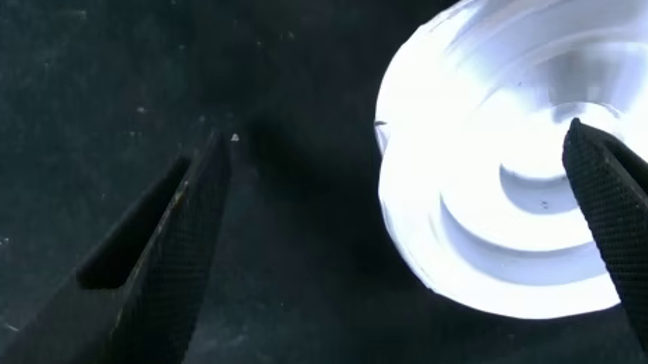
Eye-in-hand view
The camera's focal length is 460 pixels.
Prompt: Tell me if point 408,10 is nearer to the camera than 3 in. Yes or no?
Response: No.

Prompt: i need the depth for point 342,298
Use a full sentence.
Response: The estimated depth of point 342,298 from the camera is 174 mm.

